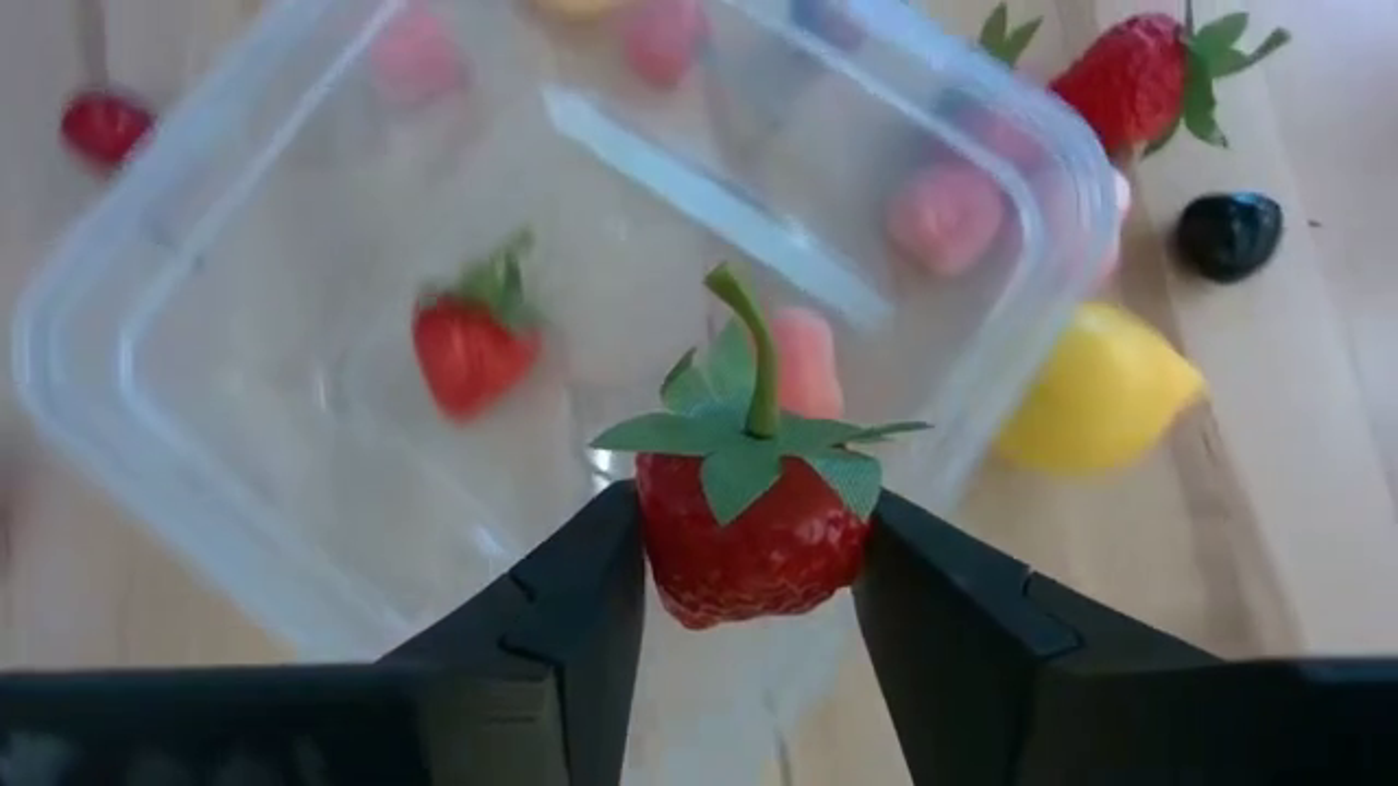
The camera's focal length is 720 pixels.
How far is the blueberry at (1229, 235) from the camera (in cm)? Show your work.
Actual size ≈ 2.3 cm
Edges: (1229, 195), (1229, 282)
Size in pixels = 282 − 195 = 87 px
Depth = focal length × actual size ÷ size in pixels = 720 × 2.3 ÷ 87 = 19.0 cm
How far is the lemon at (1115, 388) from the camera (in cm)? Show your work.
Actual size ≈ 4.0 cm
Edges: (1063, 473), (1152, 331)
Size in pixels = √((1152 − 1063)² + (473 − 331)²) = 168 px
Depth = focal length × actual size ÷ size in pixels = 720 × 4.0 ÷ 168 = 17.1 cm
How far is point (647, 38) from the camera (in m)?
0.210
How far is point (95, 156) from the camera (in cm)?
20.2
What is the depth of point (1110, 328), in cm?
16.6
